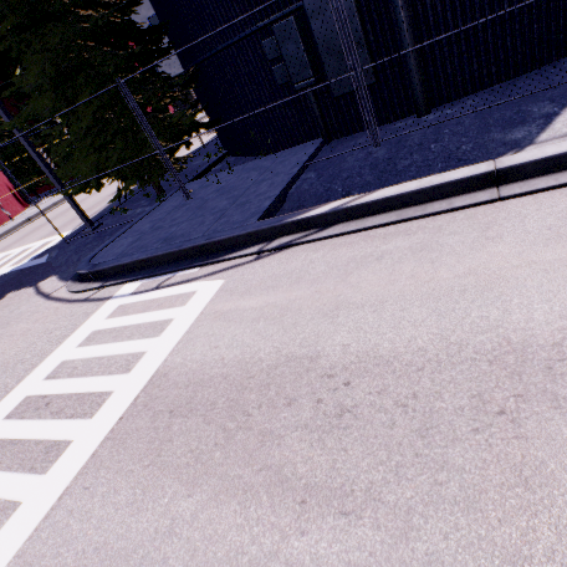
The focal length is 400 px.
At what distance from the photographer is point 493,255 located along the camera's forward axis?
13.4 feet

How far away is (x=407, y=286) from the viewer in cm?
427

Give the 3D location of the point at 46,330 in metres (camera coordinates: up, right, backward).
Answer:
(-0.94, -4.45, -8.08)

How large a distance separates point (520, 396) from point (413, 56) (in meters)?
8.42

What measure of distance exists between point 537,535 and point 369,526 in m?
0.95

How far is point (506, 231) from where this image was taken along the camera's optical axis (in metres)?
4.32

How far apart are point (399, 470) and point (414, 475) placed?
0.36ft

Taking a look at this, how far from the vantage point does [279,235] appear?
695 cm

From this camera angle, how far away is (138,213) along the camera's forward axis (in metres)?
13.5

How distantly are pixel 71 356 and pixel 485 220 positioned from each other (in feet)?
20.8

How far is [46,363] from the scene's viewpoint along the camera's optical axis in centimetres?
671

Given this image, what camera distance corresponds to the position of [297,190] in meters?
8.54

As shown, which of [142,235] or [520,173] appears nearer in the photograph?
[520,173]

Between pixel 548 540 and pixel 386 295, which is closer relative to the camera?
pixel 548 540

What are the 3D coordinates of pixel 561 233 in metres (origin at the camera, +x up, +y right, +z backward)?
(0.52, 2.89, -3.89)

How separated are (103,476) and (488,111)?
28.4 ft

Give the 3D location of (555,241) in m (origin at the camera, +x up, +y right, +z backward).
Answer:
(0.42, 2.77, -3.82)

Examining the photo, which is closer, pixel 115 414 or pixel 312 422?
pixel 312 422

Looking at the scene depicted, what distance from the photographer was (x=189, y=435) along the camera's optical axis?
3778mm

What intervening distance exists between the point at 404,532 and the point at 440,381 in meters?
1.21

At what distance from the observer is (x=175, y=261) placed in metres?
8.08

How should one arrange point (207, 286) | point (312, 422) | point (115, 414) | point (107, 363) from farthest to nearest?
1. point (207, 286)
2. point (107, 363)
3. point (115, 414)
4. point (312, 422)

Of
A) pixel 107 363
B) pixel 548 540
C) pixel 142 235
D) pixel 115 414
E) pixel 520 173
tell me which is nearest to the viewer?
pixel 548 540
